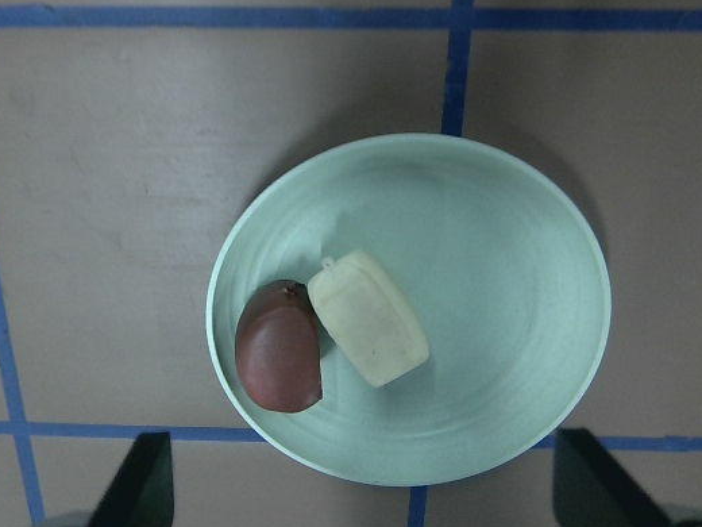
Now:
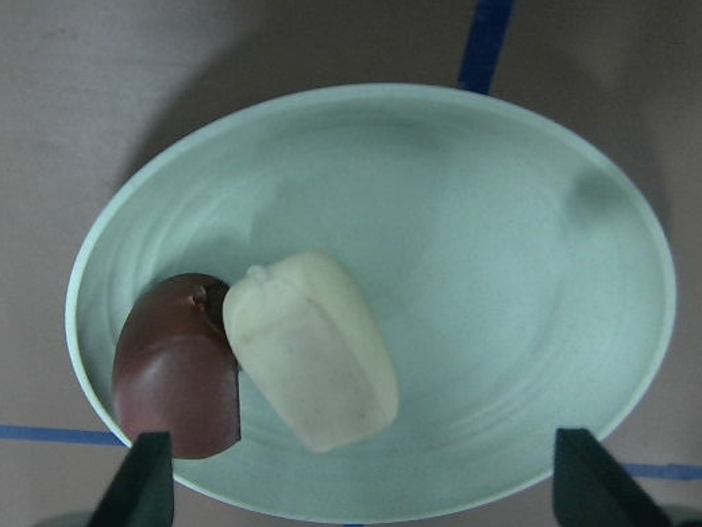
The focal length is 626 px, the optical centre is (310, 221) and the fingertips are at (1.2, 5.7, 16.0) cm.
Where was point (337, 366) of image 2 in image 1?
[383, 316]
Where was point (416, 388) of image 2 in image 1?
[447, 367]
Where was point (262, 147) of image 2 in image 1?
[325, 188]
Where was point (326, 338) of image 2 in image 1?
[374, 296]
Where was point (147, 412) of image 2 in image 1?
[260, 365]
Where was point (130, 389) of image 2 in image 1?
[248, 348]
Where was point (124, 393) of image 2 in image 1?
[244, 352]
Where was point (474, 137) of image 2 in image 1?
[456, 169]
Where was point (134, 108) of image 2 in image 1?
[248, 172]
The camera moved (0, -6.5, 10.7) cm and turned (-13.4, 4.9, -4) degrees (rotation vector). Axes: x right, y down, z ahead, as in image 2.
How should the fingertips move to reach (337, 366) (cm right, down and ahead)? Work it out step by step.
Match in image 1: (383, 316)
Lens distortion: small
Without the rotation = (383, 316) rotated by (13.4, -4.9, 4) degrees = (327, 172)
Shift in y = 172 - 366 = -194 px
Pixels from centre = 172 - 221 = -49 px
Depth = (focal length × move down - pixels from centre × move ahead) / shift = (626 × (-6.5) - (-49) × 10.7) / (-194) = (-4069 - (-524.3)) / (-194) = -3544.7 / (-194) = 18.3 cm
Right of the camera = (x - centre x) × depth / focal length = (337 - 310) × 18.3 / 626 = 0.8 cm
Down from the camera = (y - centre y) × depth / focal length = (366 - 221) × 18.3 / 626 = 4.2 cm
From the fingertips = (right, down, depth) - fingertips = (0.8, 4.2, 18.3) - (1.2, 5.7, 16.0) = (-0.4, -1.5, 2.3) cm
Would closing now pinch that exact spot? no
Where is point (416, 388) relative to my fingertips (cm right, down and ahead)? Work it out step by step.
Match in image 1: (447, 367)
Lens distortion: small
Without the rotation = (447, 367) rotated by (13.4, -4.9, 4) degrees = (384, 224)
Shift in y = 224 - 388 = -164 px
Pixels from centre = 224 - 221 = 3 px
Depth = (focal length × move down - pixels from centre × move ahead) / shift = (626 × (-6.5) - 3 × 10.7) / (-164) = (-4069 - 32.1) / (-164) = -4101.1 / (-164) = 25.0 cm
Right of the camera = (x - centre x) × depth / focal length = (416 - 310) × 25.0 / 626 = 4.2 cm
Down from the camera = (y - centre y) × depth / focal length = (388 - 221) × 25.0 / 626 = 6.7 cm
From the fingertips = (right, down, depth) - fingertips = (4.2, 6.7, 25.0) - (1.2, 5.7, 16.0) = (3.0, 1.0, 9.0) cm
Would closing now pinch that exact spot? no
